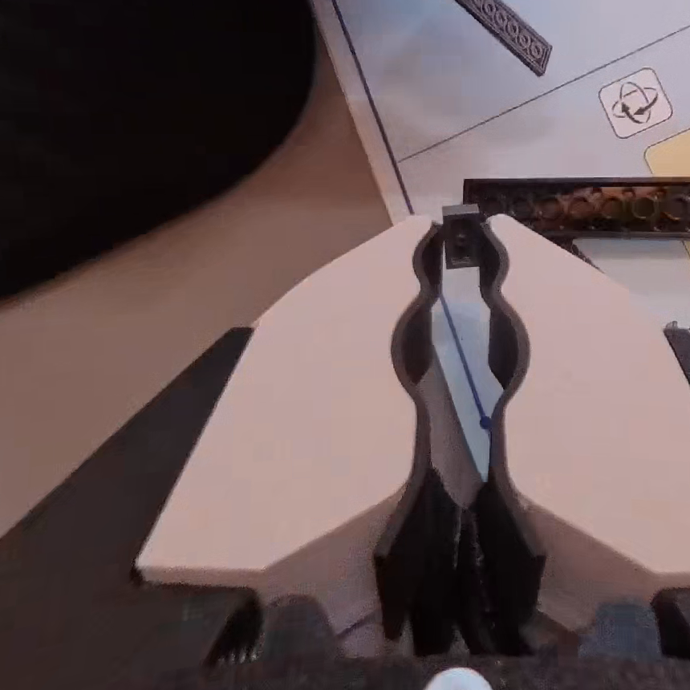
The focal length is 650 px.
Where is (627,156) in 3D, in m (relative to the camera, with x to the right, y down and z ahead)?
(0.077, -0.051, 0.158)

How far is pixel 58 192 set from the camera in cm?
21.7

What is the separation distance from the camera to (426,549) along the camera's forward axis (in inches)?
7.18

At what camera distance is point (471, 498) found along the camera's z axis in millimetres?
180

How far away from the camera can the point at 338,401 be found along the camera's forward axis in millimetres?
86

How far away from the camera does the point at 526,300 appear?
0.098m

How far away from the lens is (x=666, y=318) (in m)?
0.155

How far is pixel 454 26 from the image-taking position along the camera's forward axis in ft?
0.588

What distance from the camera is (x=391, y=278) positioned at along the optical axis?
10.6 cm

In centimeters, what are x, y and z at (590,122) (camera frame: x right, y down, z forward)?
(6.9, -6.1, 16.3)

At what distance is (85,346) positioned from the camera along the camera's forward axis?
237 mm
